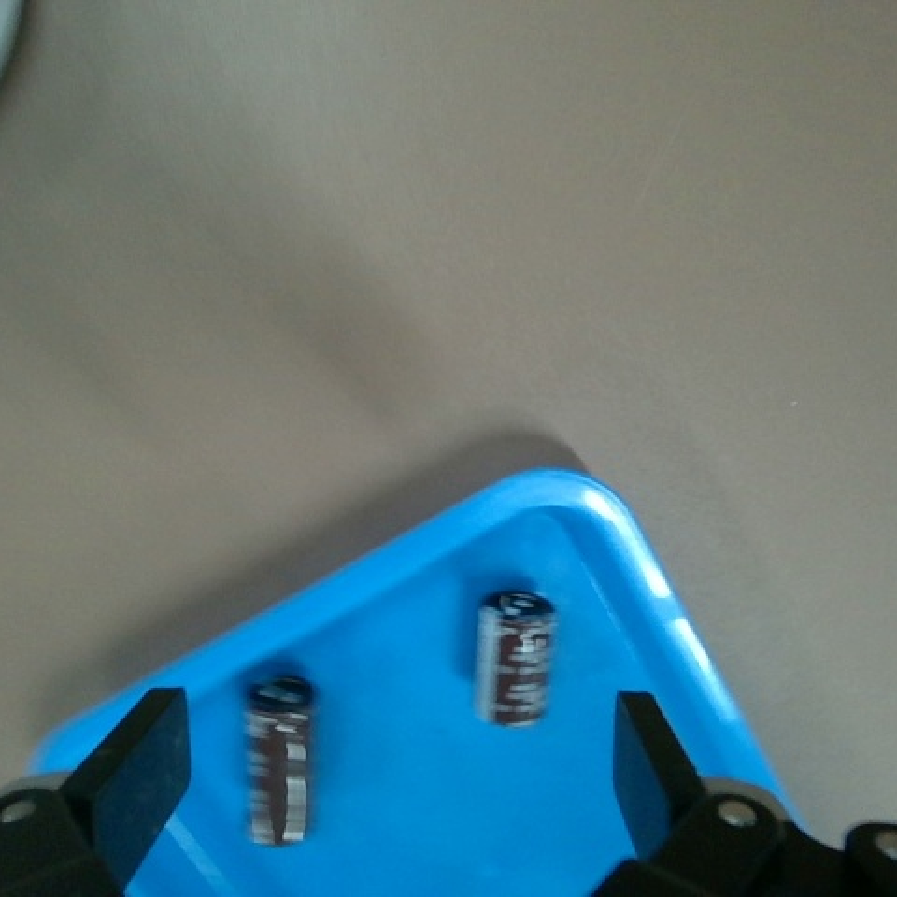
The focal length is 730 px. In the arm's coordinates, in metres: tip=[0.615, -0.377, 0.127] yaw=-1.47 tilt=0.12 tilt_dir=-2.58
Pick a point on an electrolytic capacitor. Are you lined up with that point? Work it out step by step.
Electrolytic capacitor: at (518, 621)
Spot straight below the gripper: (404, 570)
Offset right in the picture ≈ 0.042 m
Offset up in the picture ≈ -0.021 m
Picture right, in the arm's axes = (cos(yaw), sin(yaw)) = (cos(-1.47), sin(-1.47)) = (0.101, -0.995)
Picture up, in the arm's axes = (-sin(yaw), cos(yaw)) = (0.995, 0.101)
Move = offset right * picture right + offset up * picture up = 0.042 * (0.101, -0.995) + (-0.021) * (0.995, 0.101) = (-0.017, -0.044) m
New position = tip + move = (0.615, -0.377) + (-0.017, -0.044) = (0.598, -0.421) m
Length of the move = sqrt((-0.017)^2 + (-0.044)^2) = 0.047 m
Lined up (within 0.02 m)? 0.047 >= 0.02, so no
